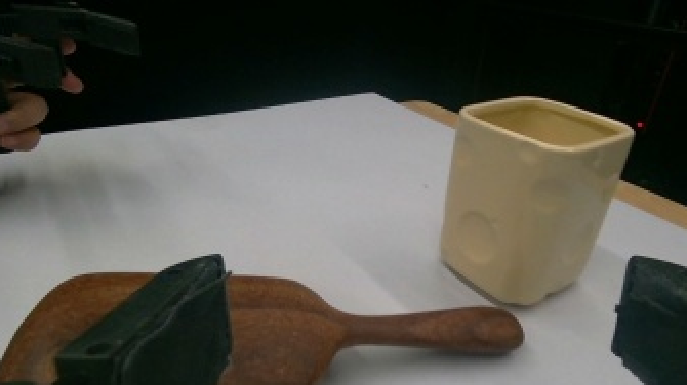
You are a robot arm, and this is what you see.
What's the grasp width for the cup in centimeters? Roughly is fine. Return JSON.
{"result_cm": 9}
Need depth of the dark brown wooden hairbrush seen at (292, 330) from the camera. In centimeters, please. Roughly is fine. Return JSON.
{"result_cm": 20}
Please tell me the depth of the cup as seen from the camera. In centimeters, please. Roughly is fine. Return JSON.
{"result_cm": 22}
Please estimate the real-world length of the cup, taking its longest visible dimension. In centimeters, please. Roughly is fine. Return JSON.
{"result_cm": 13}
